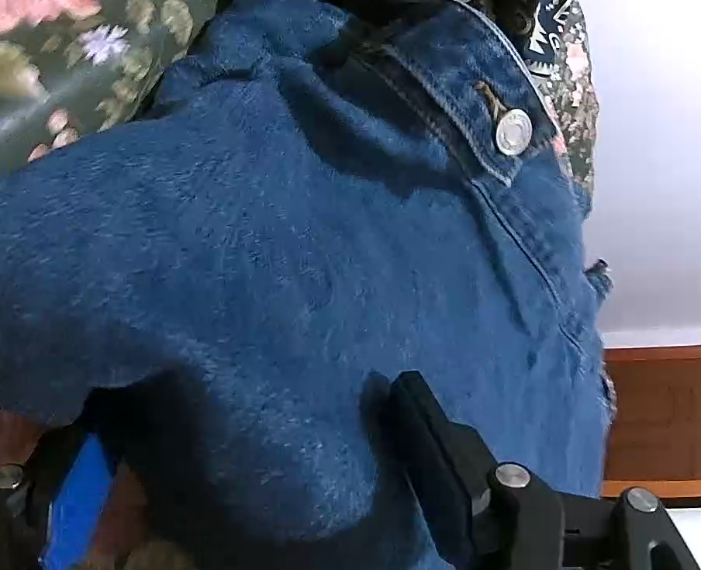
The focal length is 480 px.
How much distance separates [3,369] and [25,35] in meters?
0.098

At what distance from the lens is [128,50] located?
0.124m

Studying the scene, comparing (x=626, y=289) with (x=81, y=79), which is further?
(x=626, y=289)

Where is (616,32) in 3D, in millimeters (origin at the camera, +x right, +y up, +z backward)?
(874, 749, -1165)

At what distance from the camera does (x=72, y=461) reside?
7.1 centimetres

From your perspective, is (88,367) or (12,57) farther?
(12,57)

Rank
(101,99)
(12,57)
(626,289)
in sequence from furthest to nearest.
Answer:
(626,289) → (101,99) → (12,57)

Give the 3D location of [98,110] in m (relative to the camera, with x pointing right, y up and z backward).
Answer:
(-0.072, 0.051, -0.118)

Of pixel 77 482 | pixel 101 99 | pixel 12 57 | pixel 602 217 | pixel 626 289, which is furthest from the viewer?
pixel 626 289

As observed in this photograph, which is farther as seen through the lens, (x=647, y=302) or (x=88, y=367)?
(x=647, y=302)

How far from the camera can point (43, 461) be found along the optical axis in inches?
2.70

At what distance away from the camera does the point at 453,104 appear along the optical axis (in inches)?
5.91

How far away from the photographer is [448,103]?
0.490 ft

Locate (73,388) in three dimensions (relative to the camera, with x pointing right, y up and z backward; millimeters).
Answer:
(-49, -20, -75)

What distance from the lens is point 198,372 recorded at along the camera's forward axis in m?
0.085

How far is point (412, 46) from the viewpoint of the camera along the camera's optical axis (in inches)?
5.73

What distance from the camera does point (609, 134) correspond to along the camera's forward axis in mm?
1459

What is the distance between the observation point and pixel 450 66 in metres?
0.146

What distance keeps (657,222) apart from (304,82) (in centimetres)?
199.1

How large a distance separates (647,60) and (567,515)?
5.357ft

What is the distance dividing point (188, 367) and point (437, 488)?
5.4 centimetres

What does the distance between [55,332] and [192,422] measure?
0.104 feet
